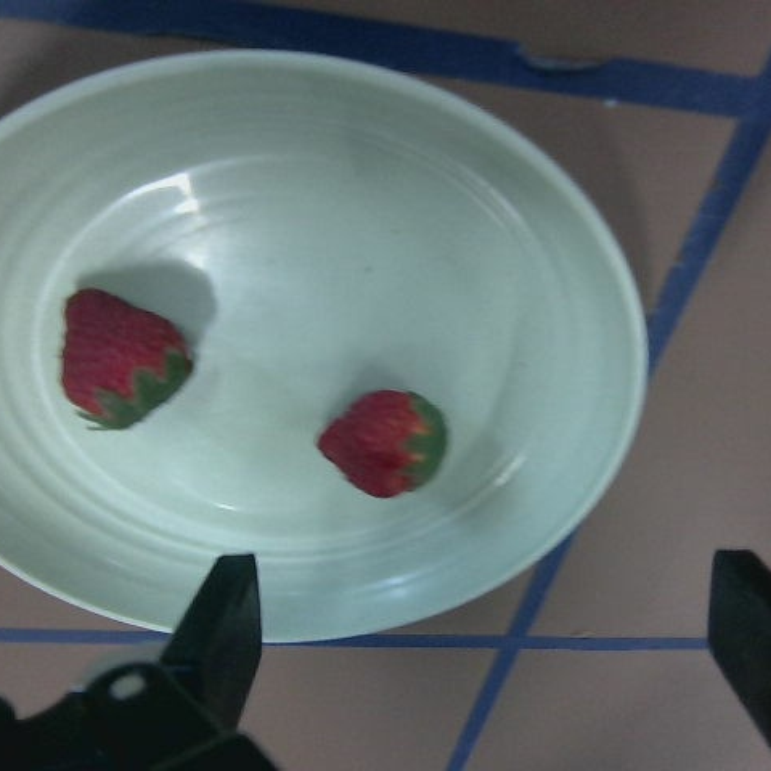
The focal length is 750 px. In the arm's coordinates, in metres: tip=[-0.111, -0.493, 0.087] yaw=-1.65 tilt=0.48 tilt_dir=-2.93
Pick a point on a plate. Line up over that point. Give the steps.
Plate: pixel (346, 233)
Where the gripper would land: (433, 364)
Error right in the picture: about -0.022 m
Error up in the picture: about 0.043 m
Picture right, in the arm's axes = (cos(yaw), sin(yaw)) = (cos(-1.65), sin(-1.65)) = (-0.079, -0.997)
Picture up, in the arm's axes = (-sin(yaw), cos(yaw)) = (0.997, -0.079)
Move = error right * picture right + error up * picture up = -0.022 * (-0.079, -0.997) + 0.043 * (0.997, -0.079) = (0.045, 0.019) m
Goal = tip + move = (-0.111, -0.493) + (0.045, 0.019) = (-0.066, -0.474) m
Length of the move = sqrt(0.045^2 + 0.019^2) = 0.049 m
Already lined up (within 0.02 m)? 0.049 >= 0.02, so no
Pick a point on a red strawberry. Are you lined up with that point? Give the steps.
Red strawberry: pixel (124, 354)
Where the gripper would land: (433, 364)
Error right in the picture: about -0.076 m
Error up in the picture: about 0.026 m
Picture right, in the arm's axes = (cos(yaw), sin(yaw)) = (cos(-1.65), sin(-1.65)) = (-0.079, -0.997)
Picture up, in the arm's axes = (-sin(yaw), cos(yaw)) = (0.997, -0.079)
Move = error right * picture right + error up * picture up = -0.076 * (-0.079, -0.997) + 0.026 * (0.997, -0.079) = (0.032, 0.074) m
Goal = tip + move = (-0.111, -0.493) + (0.032, 0.074) = (-0.079, -0.419) m
Length of the move = sqrt(0.032^2 + 0.074^2) = 0.081 m
Lined up (within 0.02 m)? 0.081 >= 0.02, so no
